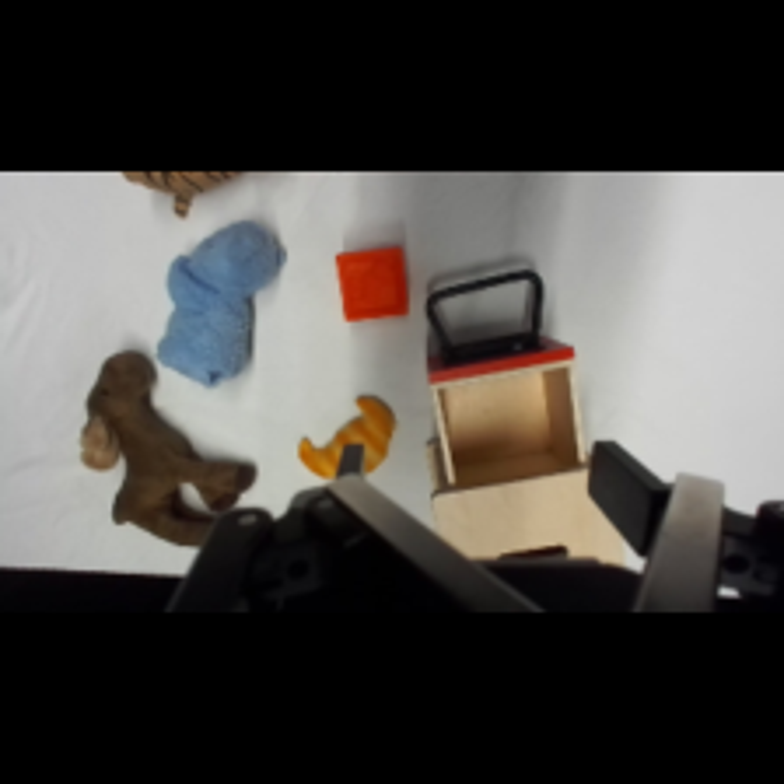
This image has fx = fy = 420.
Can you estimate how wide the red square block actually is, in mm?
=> 54 mm
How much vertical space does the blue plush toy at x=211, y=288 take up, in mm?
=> 62 mm
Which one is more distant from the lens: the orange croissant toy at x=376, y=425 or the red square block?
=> The orange croissant toy
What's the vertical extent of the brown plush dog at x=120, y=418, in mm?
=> 35 mm
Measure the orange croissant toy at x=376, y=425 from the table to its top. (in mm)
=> 23 mm
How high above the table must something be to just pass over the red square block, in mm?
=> 51 mm
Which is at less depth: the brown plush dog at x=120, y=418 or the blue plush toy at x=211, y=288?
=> The blue plush toy
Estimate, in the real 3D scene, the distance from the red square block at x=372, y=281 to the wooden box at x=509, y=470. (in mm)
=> 220 mm
